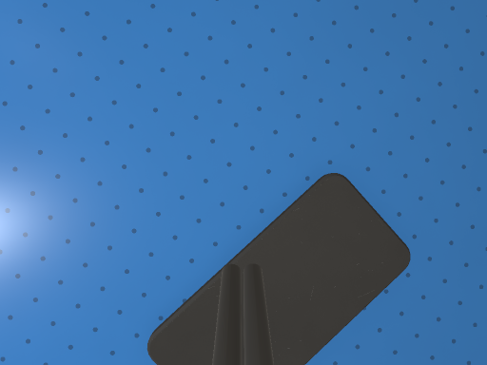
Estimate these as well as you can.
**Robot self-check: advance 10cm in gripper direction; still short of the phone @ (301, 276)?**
no

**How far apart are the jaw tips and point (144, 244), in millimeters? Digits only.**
90

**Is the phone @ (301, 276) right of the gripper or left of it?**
right

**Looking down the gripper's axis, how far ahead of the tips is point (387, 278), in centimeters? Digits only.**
5.7

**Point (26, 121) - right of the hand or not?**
no

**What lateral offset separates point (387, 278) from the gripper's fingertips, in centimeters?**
right by 8.6

